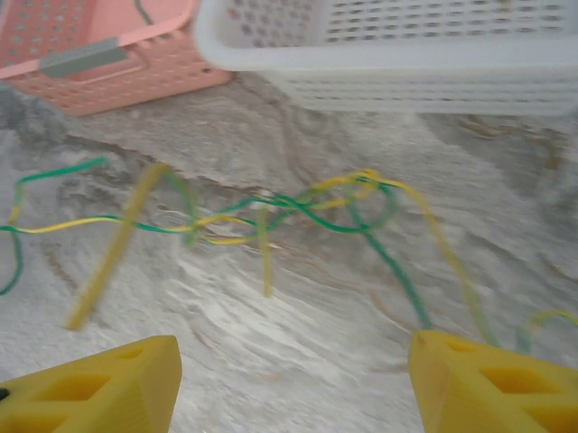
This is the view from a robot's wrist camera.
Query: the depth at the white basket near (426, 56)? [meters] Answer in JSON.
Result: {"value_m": 0.156}
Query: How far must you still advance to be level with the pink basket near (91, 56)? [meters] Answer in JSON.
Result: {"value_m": 0.227}
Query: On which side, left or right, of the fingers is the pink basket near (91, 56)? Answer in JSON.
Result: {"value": "left"}
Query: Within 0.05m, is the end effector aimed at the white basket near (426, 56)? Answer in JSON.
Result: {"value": false}
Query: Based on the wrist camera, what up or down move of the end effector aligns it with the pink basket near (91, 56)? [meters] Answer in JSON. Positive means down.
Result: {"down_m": -0.069}
